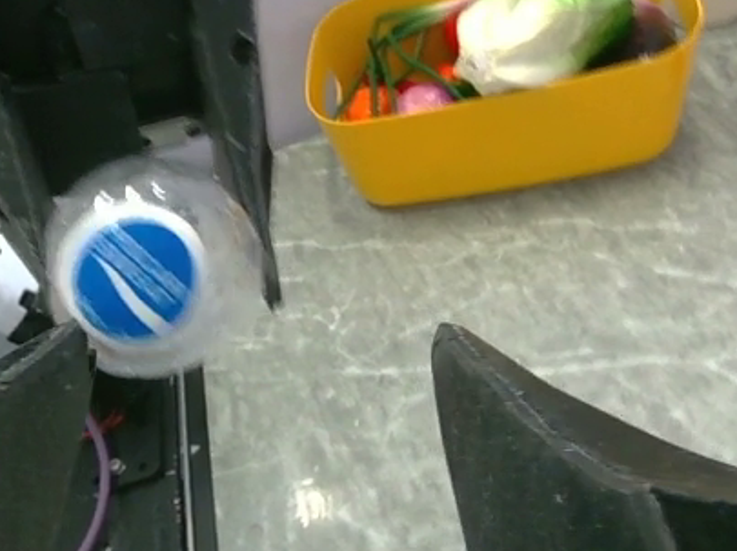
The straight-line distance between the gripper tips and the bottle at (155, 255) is 28 mm.
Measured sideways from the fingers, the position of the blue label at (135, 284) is 25 mm to the left.
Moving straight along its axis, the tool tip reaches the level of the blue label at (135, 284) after 7 mm.
